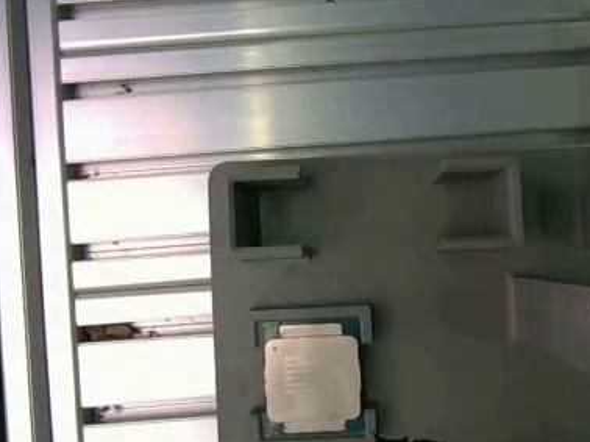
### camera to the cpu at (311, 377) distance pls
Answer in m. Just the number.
0.281

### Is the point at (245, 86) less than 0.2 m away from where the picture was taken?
no

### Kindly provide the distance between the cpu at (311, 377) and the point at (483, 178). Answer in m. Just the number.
0.121

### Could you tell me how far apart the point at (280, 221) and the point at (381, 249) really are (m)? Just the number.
0.051

